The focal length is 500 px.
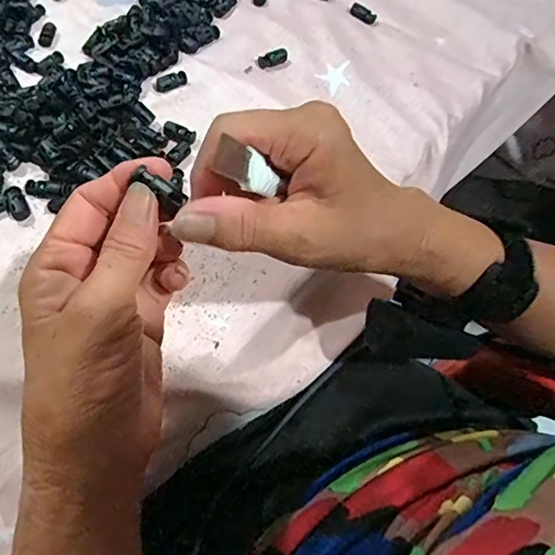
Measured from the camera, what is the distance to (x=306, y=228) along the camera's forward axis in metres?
0.223

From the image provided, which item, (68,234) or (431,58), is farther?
(431,58)

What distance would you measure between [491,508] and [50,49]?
474mm

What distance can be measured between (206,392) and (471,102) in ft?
1.129

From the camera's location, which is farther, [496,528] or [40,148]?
[40,148]

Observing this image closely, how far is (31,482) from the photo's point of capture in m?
0.175

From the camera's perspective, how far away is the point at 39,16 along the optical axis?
43.6cm

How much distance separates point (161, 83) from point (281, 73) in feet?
0.364

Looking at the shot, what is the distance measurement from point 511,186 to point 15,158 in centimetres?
59.9

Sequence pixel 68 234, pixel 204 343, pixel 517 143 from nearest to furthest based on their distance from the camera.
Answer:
1. pixel 68 234
2. pixel 204 343
3. pixel 517 143

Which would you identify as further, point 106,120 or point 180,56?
point 180,56

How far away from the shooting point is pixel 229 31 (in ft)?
1.528

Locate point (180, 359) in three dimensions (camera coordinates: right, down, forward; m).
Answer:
(-0.063, 0.050, 0.310)

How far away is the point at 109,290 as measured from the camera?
0.186 m

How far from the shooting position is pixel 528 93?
52.0 cm

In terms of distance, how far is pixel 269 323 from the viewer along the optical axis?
1.111 ft

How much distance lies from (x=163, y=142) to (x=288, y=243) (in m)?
0.213

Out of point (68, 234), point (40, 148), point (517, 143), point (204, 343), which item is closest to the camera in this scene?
point (68, 234)

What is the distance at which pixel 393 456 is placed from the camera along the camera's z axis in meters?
0.298

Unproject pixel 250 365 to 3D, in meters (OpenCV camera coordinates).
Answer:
(-0.020, 0.055, 0.326)

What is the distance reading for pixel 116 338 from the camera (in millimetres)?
183

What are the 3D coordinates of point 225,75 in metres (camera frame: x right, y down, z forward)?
(-0.048, -0.183, 0.432)

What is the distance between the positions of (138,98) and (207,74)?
0.067m
